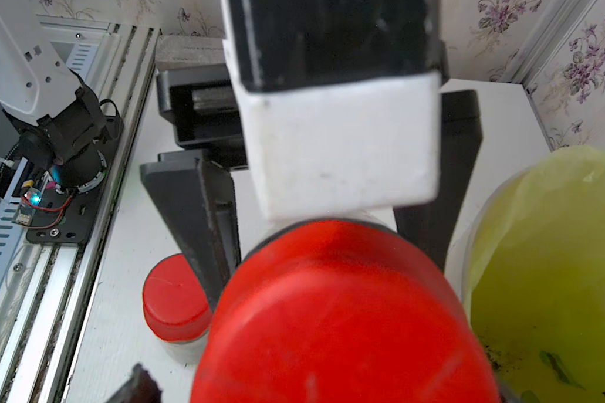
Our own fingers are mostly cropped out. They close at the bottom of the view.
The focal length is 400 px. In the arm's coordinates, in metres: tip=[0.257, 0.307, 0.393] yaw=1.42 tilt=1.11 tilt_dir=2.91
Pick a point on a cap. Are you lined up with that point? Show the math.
Cap: at (345, 393)
Where the gripper would land if it went straight down: (312, 400)
Offset right in the image ≈ 0.001 m
Offset up in the image ≈ -0.004 m
Image right, in the arm's axes = (cos(yaw), sin(yaw)) = (cos(1.42), sin(1.42)) = (0.150, 0.989)
Image up, in the arm's axes = (-sin(yaw), cos(yaw)) = (-0.989, 0.150)
Move = offset right × image right + offset up × image up = 0.001 × (0.150, 0.989) + (-0.004) × (-0.989, 0.150) = (0.004, 0.000) m
Goal = tip + move = (0.257, 0.307) + (0.004, 0.000) = (0.261, 0.307) m
Distance to move = √(0.004² + 0.000²) = 0.004 m
Lined up (within 0.02 m)? 0.004 < 0.02, so yes
